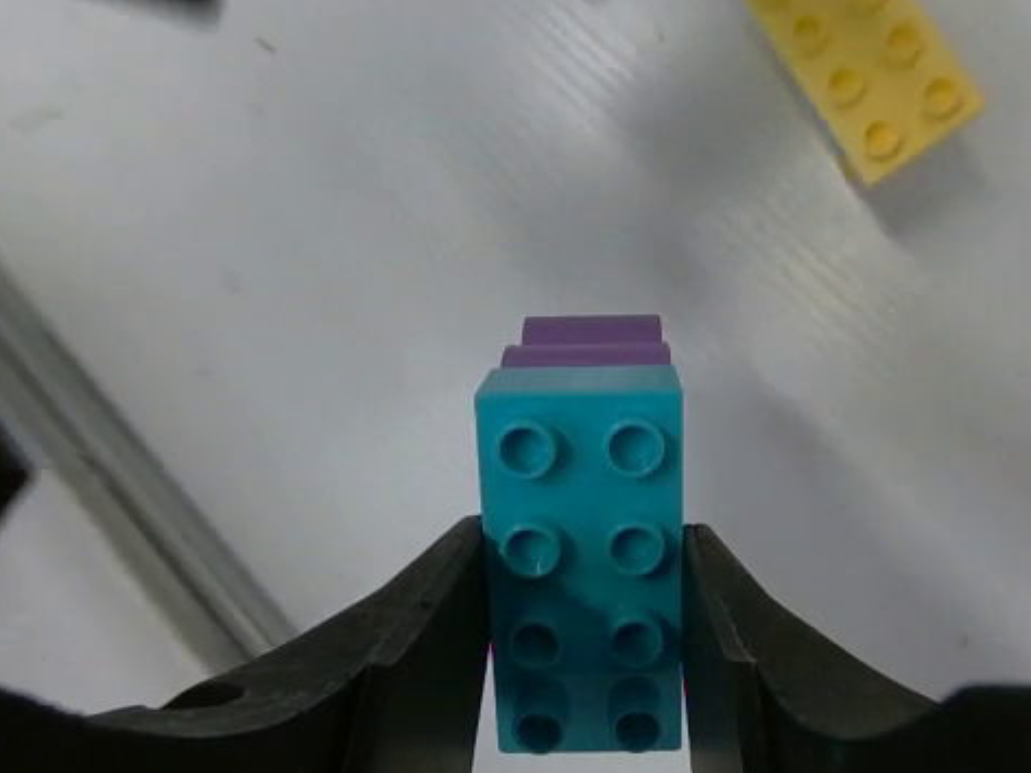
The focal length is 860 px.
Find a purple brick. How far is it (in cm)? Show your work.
Location: (553, 326)
Edge pixels: (523, 329), (660, 329)
Apparent size = 660 − 523 = 137 px
Physical size ≈ 3.0 cm
Distance from the camera = focal length × physical size / apparent size = 860 × 3.0 / 137 = 18.8 cm
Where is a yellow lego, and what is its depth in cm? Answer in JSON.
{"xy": [846, 25], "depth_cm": 20.5}
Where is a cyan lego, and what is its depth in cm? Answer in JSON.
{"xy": [579, 444], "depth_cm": 14.0}
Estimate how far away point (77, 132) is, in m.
0.364
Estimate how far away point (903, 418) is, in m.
0.272
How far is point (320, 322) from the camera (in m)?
0.334
